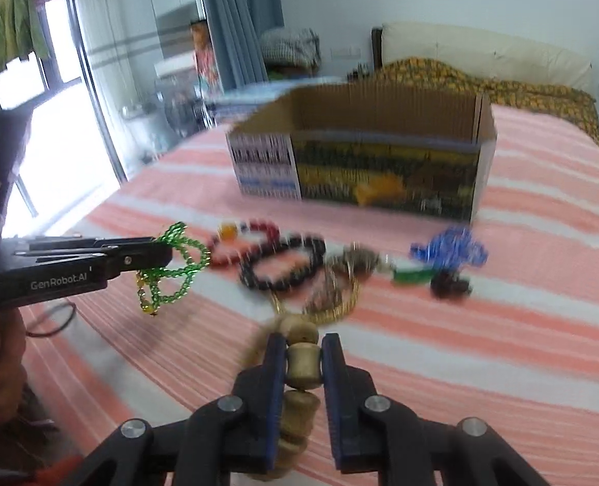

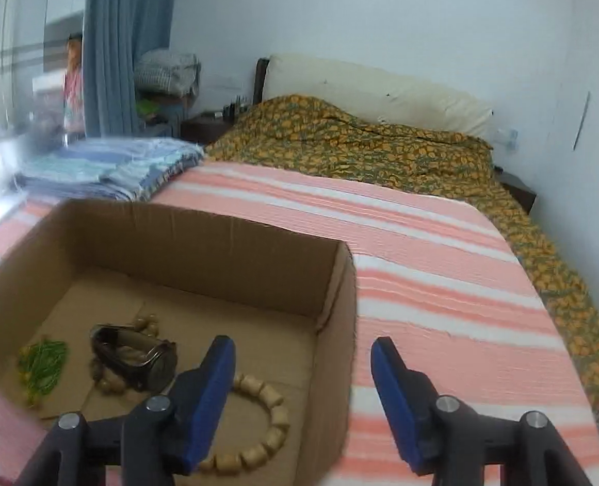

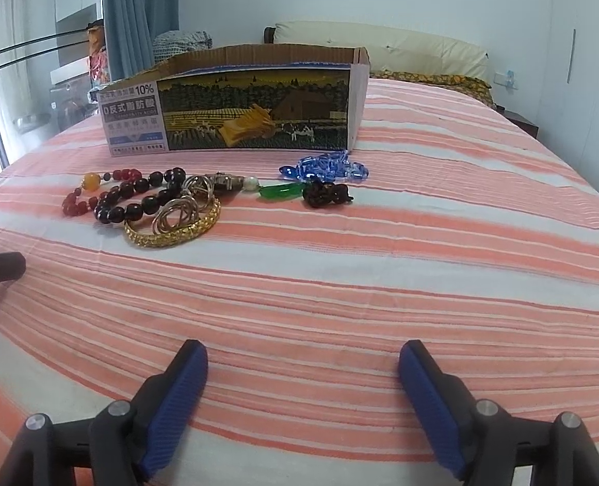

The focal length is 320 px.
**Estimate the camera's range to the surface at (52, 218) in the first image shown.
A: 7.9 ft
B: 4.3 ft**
A

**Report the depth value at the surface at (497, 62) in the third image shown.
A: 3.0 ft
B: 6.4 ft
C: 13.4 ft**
B

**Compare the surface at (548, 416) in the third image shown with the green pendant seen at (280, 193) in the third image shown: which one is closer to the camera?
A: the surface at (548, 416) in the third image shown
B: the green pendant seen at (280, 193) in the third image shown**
A

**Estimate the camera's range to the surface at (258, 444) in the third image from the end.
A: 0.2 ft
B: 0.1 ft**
A

